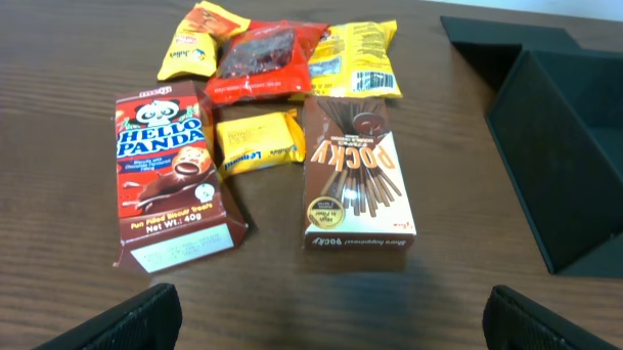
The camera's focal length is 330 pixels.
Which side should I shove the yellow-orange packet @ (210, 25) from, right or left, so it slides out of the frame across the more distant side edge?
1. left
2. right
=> 1
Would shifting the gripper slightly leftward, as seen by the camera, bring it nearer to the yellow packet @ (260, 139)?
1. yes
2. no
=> 1
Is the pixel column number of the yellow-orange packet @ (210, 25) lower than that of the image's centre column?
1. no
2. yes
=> 2
